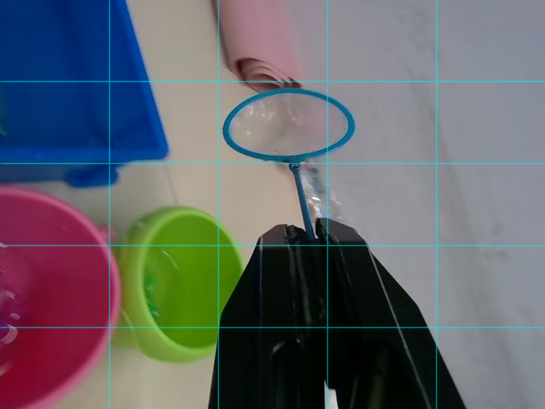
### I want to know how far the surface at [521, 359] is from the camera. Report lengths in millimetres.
530mm

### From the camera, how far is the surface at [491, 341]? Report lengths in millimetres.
546mm

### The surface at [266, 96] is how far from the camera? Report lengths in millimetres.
190mm

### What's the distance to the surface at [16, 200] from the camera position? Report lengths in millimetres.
162mm

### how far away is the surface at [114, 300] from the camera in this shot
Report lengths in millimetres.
186mm

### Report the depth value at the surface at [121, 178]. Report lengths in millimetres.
295mm

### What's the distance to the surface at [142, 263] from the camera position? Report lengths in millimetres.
204mm

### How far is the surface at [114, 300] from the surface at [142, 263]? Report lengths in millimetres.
27mm

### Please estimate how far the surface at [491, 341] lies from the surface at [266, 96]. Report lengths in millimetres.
587mm

